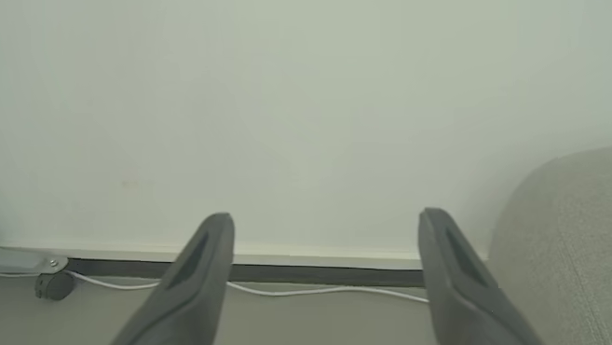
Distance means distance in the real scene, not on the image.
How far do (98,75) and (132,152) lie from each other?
13.4 centimetres

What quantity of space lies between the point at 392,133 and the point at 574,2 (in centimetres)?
26.8

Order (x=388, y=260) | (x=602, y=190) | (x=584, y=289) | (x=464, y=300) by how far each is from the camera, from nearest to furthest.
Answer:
(x=464, y=300)
(x=584, y=289)
(x=602, y=190)
(x=388, y=260)

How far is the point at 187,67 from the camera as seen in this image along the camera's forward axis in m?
0.652

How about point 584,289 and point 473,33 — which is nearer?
point 584,289

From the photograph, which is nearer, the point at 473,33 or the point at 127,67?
the point at 473,33

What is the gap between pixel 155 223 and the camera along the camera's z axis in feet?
2.765

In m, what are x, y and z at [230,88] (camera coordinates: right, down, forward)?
(-0.108, -0.121, 0.658)

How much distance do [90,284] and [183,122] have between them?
445 mm

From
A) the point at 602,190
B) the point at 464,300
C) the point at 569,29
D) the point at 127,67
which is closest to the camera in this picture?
the point at 464,300

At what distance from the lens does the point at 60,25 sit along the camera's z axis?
65.4cm

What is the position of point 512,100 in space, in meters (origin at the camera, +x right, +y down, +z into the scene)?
(0.269, -0.094, 0.587)

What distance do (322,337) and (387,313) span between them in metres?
0.117

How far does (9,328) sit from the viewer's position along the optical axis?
84.5cm

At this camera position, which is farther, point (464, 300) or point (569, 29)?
point (569, 29)

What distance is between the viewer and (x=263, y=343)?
0.738m

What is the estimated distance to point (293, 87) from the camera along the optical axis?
0.637 meters

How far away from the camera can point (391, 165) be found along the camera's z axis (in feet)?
2.222

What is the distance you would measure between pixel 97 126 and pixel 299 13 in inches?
15.20

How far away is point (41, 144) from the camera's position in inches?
30.90

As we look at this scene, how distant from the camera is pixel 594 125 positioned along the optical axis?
0.584m

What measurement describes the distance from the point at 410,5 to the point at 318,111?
188 mm

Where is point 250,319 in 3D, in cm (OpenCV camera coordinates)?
(-9.7, 25.3, 78.4)
